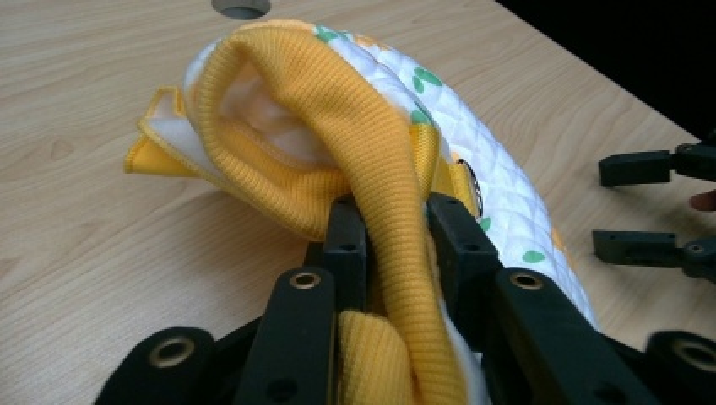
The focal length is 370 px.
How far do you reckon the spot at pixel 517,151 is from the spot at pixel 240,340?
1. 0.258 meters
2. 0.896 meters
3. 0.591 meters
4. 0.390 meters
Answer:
1.
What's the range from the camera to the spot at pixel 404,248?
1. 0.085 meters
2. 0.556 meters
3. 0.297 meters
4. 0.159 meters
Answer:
1.
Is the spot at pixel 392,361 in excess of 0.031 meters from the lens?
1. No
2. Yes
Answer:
2.
